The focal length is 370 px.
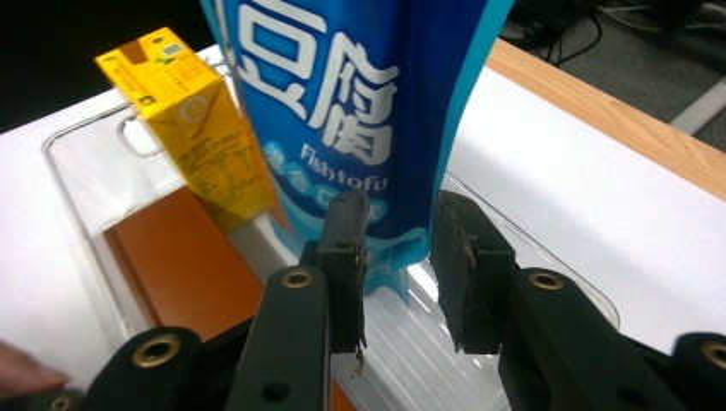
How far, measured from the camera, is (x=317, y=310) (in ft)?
0.206

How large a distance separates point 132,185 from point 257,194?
11.4cm

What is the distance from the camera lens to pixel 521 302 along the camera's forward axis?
68 mm

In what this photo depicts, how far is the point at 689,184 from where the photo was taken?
273 millimetres

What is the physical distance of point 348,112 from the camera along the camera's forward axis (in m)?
0.112

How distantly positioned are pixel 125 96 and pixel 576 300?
7.93 inches

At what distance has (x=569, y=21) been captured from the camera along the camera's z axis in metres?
1.377

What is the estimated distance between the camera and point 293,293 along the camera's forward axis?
6.7 cm

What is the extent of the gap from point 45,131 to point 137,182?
119mm

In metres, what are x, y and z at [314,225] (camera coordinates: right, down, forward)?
(-0.021, 0.009, 0.165)

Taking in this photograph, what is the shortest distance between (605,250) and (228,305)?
9.20 inches

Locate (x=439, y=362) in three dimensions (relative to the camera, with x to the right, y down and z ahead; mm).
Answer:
(43, 88, 208)

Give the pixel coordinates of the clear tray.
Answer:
(529,257)

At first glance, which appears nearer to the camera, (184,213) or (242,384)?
(242,384)

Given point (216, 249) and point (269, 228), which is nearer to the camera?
point (216, 249)

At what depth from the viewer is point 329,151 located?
4.98 inches

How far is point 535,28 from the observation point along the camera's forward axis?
1.444 m

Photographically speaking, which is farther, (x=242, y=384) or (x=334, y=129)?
(x=334, y=129)
